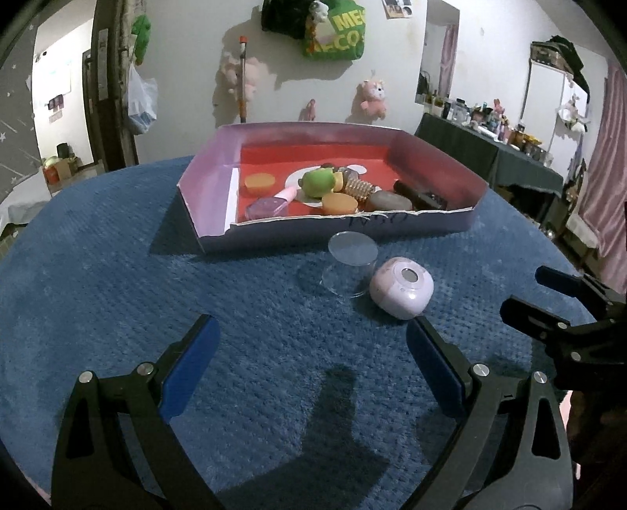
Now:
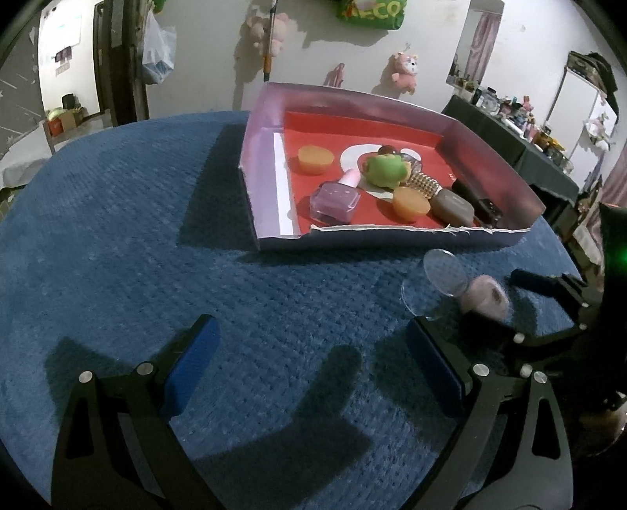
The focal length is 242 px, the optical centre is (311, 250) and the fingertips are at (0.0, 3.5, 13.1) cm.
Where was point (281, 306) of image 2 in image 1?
[215, 289]
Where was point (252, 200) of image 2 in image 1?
[189, 210]
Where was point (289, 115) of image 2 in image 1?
[244, 151]
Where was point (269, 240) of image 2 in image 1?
[204, 239]
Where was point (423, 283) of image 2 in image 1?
[347, 268]
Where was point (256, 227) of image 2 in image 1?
[197, 231]
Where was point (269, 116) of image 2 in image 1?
[228, 154]
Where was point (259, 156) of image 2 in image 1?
[216, 188]
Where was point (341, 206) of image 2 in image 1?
[268, 212]
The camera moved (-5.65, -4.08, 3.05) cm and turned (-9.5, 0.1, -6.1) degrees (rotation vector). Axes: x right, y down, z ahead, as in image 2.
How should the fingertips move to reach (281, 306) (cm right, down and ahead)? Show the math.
Match in image 1: (215, 289)
Lens distortion: small
Corrected for the turn = (215, 289) rotated by (9.5, -0.1, 6.1) degrees = (214, 238)
Parallax in y = 238 − 306 = -68 px
Pixels from centre = 238 − 250 = -12 px
Depth = (focal length × move down − pixels from centre × move ahead) / parallax = (242 × (-4.08) − (-12) × 3.05) / (-68) = (-987.36 − (-36.6)) / (-68) = -950.76 / (-68) = 14.0 cm
Right of the camera = (x − centre x) × depth / focal length = (281 − 311) × 14.0 / 242 = -1.7 cm
Down from the camera = (y − centre y) × depth / focal length = (306 − 250) × 14.0 / 242 = 3.2 cm
Offset = (right, down, depth) − fingertips = (-1.7, 3.2, 14.0) − (0.0, 3.5, 13.1) = (-1.7, -0.3, 0.9) cm
Would closing now pinch that exact spot? maybe
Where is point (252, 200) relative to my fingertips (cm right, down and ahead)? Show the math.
Match in image 1: (189, 210)
Lens distortion: too large to triangulate
Depth by eye ≈ 13.2 cm
Right of the camera = (x − centre x) × depth / focal length = (252 − 311) × 13.2 / 242 = -3.2 cm
Down from the camera = (y − centre y) × depth / focal length = (200 − 250) × 13.2 / 242 = -2.7 cm
Offset = (right, down, depth) − fingertips = (-3.2, -2.7, 13.2) − (0.0, 3.5, 13.1) = (-3.2, -6.2, 0.1) cm
Would closing now pinch that exact spot? no
